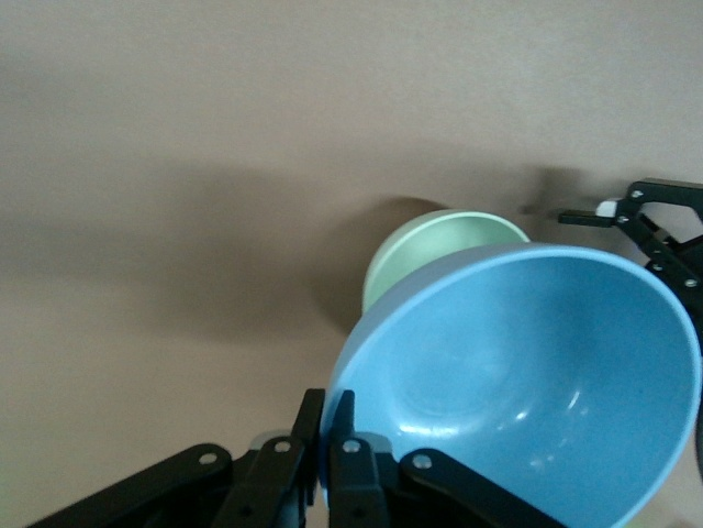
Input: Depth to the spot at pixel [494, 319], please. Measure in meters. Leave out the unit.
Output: 0.181
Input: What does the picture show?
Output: A black gripper holds the rim of a blue bowl, with a pale green bowl partly hidden behind it and another black mechanical part at the right, against a plain light surface.
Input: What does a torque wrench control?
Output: How tightly a fastener is turned
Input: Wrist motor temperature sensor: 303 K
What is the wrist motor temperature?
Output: The wrist motor temperature is 303 K.
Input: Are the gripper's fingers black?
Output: Yes, the gripper's fingers are black.
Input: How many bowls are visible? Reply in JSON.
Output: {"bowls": 2}
